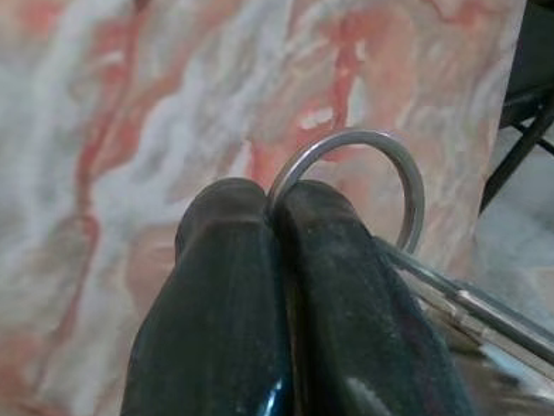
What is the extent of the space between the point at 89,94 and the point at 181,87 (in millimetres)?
42

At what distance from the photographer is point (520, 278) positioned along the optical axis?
99.9 centimetres

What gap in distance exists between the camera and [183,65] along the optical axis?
23.7 cm

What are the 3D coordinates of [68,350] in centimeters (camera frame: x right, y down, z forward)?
(-11.0, 7.5, 29.9)

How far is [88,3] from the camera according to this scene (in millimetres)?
197

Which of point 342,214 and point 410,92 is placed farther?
point 410,92

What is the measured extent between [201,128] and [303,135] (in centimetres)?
6.8

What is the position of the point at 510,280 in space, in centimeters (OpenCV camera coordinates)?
(38.7, 11.8, 99.6)

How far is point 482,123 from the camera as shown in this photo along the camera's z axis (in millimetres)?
434

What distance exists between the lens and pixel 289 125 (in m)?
0.299

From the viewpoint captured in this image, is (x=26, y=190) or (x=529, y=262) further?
(x=529, y=262)

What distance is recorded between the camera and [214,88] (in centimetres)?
25.4

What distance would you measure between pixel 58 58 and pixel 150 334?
16.9 cm

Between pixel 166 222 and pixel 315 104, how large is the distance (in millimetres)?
101

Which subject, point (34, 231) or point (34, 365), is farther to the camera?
point (34, 365)

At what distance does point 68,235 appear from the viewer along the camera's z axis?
0.831ft

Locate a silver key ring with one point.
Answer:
(399,163)

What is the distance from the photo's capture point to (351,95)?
0.318 m
